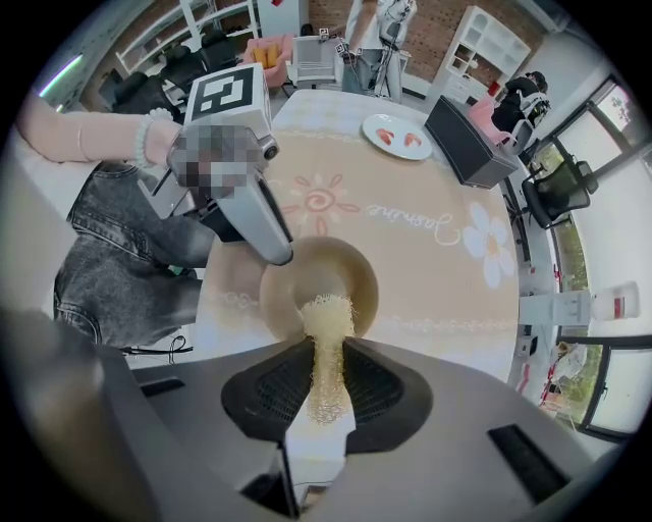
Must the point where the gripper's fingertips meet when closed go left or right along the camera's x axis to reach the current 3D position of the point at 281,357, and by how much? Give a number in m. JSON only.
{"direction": "left", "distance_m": 0.018}

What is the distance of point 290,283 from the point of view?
176 millimetres

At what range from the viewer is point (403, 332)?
0.19 metres

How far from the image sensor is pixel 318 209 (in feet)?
0.73

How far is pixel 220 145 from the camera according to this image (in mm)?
89

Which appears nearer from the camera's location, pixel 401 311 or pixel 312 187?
pixel 401 311

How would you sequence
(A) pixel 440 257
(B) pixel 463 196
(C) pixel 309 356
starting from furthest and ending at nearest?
(B) pixel 463 196 > (A) pixel 440 257 > (C) pixel 309 356

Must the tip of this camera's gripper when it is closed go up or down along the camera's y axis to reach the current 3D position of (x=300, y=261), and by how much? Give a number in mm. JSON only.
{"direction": "up", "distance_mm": 55}

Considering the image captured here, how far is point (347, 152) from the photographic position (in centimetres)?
25.0

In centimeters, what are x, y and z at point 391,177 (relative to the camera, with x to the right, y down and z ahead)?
(11.4, -15.2, 24.1)

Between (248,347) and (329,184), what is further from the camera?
(329,184)

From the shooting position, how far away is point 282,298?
0.17 meters

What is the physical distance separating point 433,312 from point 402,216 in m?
0.16

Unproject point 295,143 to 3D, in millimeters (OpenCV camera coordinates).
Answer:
(-62, -234, 251)

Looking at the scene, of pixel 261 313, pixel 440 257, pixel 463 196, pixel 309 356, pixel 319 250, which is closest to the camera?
pixel 309 356

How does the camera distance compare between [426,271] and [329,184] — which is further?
[329,184]

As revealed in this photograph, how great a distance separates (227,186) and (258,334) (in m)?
0.18

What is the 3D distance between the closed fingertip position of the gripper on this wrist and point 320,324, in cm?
0.9

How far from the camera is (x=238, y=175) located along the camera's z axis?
10.2 cm

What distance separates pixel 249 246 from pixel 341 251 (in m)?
0.14

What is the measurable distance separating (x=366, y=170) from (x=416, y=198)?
0.10 metres

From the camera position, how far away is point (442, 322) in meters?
0.20

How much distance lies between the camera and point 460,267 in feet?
0.70

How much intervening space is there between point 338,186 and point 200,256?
39.3 cm

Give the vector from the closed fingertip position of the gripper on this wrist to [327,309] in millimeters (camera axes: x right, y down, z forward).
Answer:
(7, -16, 14)

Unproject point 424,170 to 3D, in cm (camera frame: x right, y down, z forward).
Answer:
(19.3, -18.6, 25.0)

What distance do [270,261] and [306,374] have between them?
99 millimetres
